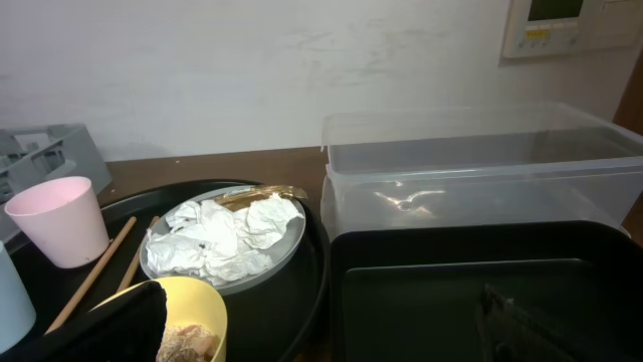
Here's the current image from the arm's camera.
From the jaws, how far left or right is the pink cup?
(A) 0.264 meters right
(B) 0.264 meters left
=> B
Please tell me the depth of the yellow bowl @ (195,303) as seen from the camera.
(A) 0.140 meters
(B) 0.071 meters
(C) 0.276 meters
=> C
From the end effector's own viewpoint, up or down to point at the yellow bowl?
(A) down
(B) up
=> A
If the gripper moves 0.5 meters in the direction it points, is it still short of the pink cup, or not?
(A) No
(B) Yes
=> A
